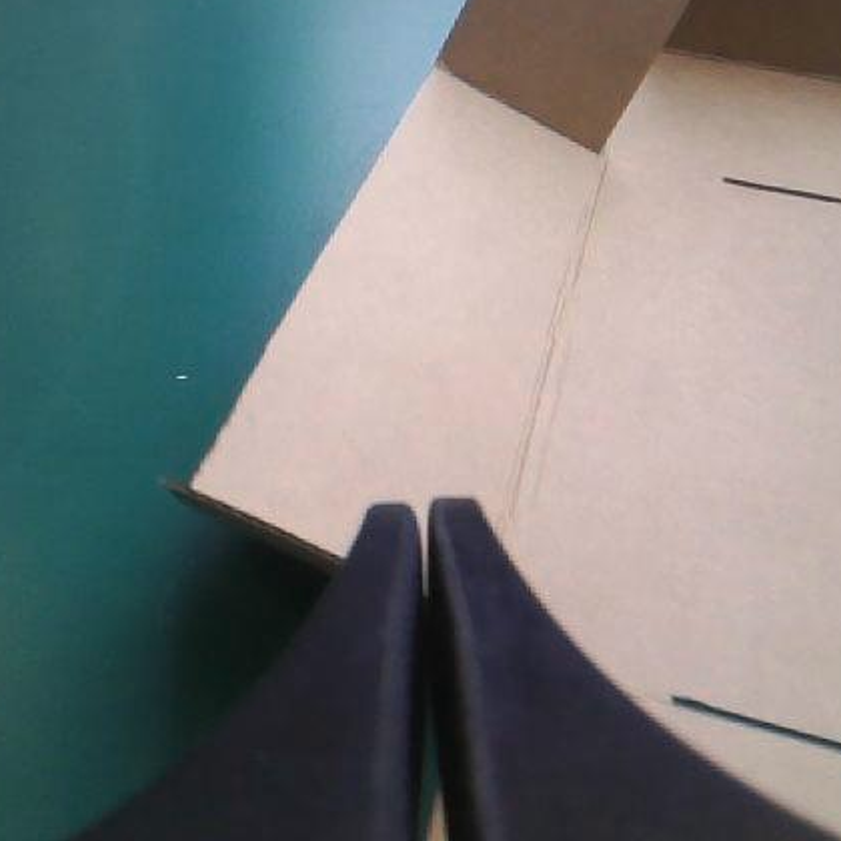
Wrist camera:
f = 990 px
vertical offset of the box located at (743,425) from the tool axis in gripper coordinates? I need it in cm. 8.1 cm down
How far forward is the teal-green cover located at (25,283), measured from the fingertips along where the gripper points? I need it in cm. 30.8 cm
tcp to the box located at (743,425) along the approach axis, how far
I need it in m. 0.196 m
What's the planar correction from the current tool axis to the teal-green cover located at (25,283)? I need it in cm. 16.8 cm to the left, 6.9 cm down
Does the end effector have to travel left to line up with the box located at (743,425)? no
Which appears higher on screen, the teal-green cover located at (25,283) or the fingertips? the teal-green cover located at (25,283)
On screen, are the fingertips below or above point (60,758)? above
